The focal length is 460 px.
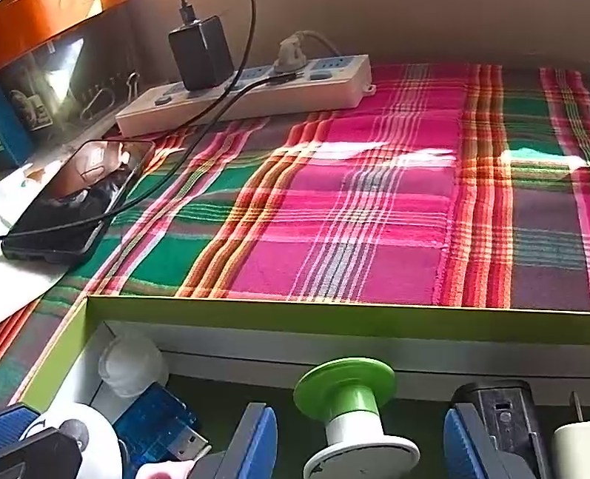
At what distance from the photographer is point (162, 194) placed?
322mm

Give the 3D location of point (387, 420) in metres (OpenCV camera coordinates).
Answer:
(0.031, 0.061, 0.144)

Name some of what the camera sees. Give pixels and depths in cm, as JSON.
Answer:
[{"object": "shallow green cardboard box", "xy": [359, 320], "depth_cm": 14.6}, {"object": "black block", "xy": [500, 412], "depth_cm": 11.5}]

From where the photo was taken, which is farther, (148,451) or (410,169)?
(410,169)

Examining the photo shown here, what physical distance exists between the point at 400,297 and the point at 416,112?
0.624ft

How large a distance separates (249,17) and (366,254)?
0.413m

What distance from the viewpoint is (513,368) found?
0.440ft

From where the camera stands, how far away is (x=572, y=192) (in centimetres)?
21.8

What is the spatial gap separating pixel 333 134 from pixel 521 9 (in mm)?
247

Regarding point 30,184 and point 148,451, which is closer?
point 148,451

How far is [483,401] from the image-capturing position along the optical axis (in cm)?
12.0

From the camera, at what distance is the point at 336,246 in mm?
225

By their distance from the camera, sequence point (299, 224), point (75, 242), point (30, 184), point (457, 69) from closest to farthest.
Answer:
1. point (299, 224)
2. point (75, 242)
3. point (30, 184)
4. point (457, 69)

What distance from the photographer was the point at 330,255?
0.725 feet

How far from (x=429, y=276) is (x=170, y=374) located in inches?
4.77

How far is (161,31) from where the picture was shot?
569 mm

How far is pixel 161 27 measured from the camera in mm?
564

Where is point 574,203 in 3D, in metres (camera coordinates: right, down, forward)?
(0.147, -0.023, 0.210)
